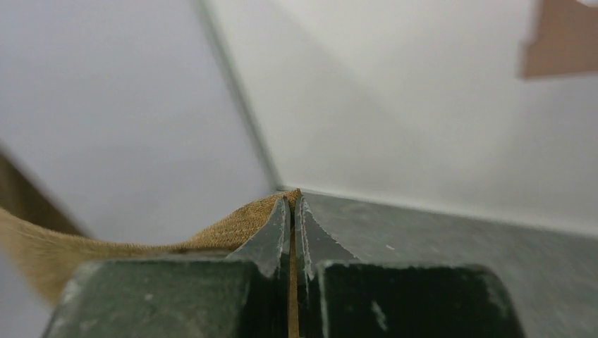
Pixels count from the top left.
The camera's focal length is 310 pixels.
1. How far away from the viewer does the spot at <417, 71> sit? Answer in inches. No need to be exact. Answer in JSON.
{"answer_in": 25}
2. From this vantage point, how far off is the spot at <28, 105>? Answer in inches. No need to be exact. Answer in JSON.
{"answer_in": 25}
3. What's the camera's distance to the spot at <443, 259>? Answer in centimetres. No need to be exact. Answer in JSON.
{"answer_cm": 63}
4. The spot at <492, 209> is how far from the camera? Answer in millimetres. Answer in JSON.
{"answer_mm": 693}
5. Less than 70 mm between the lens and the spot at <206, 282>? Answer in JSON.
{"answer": true}
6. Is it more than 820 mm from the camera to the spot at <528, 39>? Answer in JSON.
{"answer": false}
